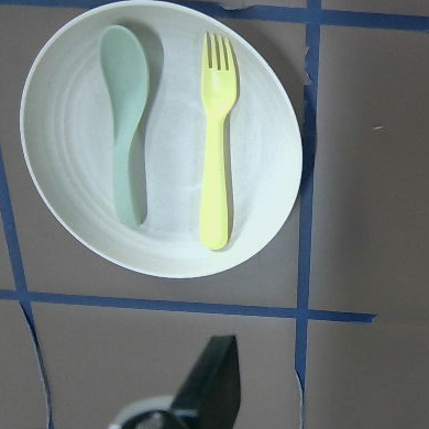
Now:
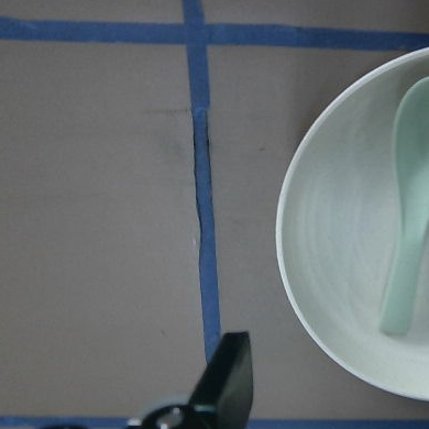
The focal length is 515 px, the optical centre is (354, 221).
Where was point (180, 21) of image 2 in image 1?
out of view
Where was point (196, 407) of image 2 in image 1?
on the gripper
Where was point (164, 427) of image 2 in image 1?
on the gripper
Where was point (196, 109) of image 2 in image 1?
out of view
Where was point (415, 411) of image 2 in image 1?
[173, 297]
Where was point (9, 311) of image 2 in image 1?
out of view
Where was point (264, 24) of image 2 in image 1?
out of view
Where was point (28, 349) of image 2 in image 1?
out of view
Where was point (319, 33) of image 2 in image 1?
out of view
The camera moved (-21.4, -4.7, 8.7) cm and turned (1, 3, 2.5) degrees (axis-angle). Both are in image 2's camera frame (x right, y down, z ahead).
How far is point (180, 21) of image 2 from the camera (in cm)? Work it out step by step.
Same point in image 1: out of view, so can't triangulate
Depth ≈ 24.9 cm
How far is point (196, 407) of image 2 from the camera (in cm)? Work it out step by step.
Same point in image 1: it moves with the camera, so can't triangulate
Depth ≈ 10.8 cm
